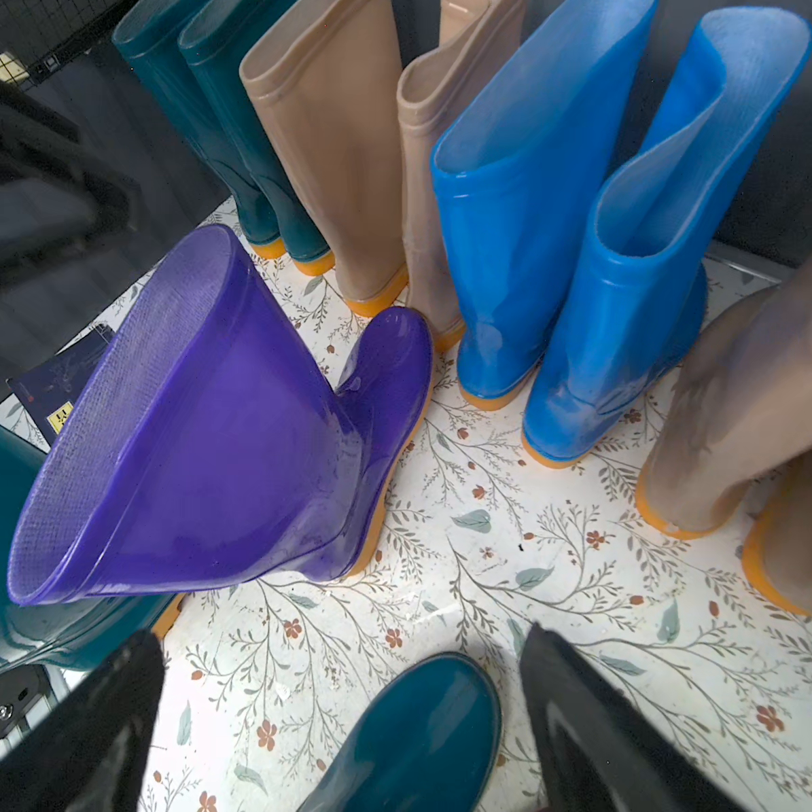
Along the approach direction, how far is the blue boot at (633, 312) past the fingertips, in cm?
approximately 12.8 cm

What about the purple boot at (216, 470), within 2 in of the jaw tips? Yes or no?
no

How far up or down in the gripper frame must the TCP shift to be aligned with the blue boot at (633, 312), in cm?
up: 3.1 cm

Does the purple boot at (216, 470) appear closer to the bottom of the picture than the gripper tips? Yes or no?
no

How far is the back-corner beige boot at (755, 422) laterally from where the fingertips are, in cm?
right: 18.1 cm

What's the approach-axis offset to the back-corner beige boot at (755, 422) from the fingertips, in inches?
approximately 4.6 in

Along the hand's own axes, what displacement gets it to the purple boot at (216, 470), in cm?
left: 6.0 cm, down: 3.1 cm, forward: 10.6 cm

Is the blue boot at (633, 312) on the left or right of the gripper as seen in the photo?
right

